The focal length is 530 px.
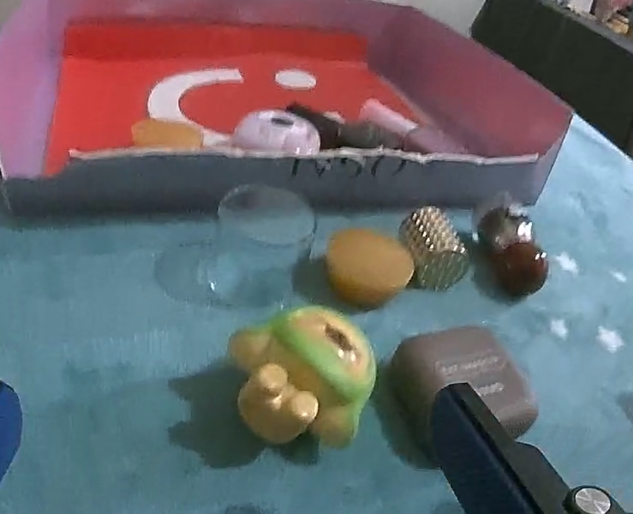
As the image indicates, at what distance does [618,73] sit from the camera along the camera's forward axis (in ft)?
3.52

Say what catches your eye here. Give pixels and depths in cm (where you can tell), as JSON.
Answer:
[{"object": "green-and-yellow toy", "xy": [304, 375], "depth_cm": 14.4}, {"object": "clear dome", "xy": [263, 242]}]

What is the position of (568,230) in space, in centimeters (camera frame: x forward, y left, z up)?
(31.5, -16.4, 1.5)

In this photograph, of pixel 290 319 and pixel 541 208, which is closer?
pixel 290 319

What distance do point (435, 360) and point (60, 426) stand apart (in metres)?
0.12

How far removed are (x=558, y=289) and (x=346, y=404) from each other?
0.546 ft

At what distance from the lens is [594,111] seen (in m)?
1.16

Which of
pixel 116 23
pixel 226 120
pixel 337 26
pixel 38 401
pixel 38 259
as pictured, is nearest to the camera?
pixel 38 401

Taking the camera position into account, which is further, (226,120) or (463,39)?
(463,39)

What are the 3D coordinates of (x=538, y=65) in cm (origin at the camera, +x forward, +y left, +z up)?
(131.9, -63.7, 51.6)

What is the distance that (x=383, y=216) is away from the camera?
0.902 ft

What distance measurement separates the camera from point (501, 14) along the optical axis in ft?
4.68

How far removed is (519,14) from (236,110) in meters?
1.36

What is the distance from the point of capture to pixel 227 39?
39.0 cm

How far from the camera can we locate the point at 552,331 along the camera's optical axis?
234 mm

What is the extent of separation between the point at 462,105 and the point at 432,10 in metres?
1.27

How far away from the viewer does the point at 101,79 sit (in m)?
0.34

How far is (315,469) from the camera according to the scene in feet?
0.51
